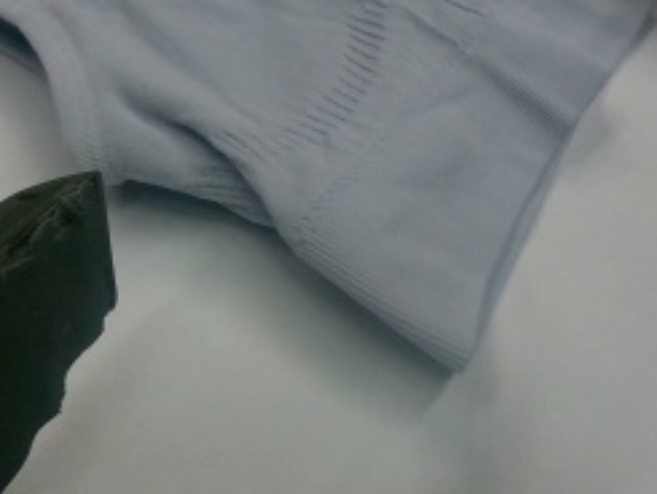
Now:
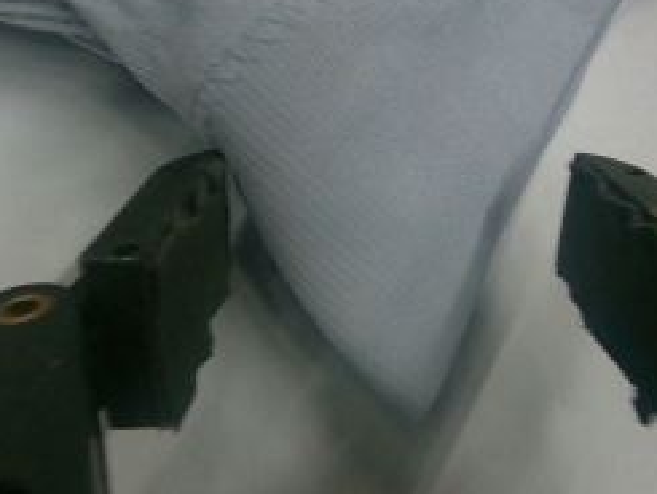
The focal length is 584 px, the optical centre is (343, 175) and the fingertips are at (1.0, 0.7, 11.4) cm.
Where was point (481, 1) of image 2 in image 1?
[460, 167]
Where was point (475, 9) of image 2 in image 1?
[457, 172]
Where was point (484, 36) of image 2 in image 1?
[463, 186]
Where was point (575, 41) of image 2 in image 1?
[524, 186]
